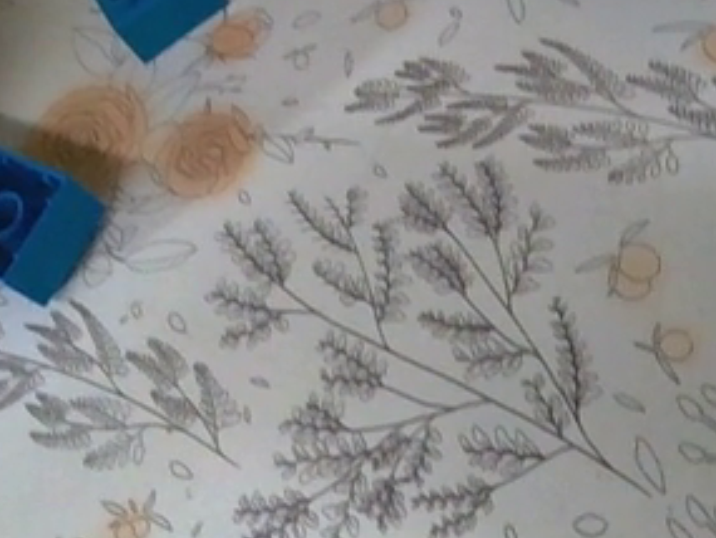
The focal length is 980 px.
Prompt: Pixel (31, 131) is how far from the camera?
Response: 29.5 cm.

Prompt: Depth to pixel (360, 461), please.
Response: 22.6 cm.

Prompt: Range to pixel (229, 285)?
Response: 25.3 cm.

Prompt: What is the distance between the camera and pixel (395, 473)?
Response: 22.3 cm.

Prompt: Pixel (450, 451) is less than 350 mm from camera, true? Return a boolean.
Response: True

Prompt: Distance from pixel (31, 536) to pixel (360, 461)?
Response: 8.4 cm.

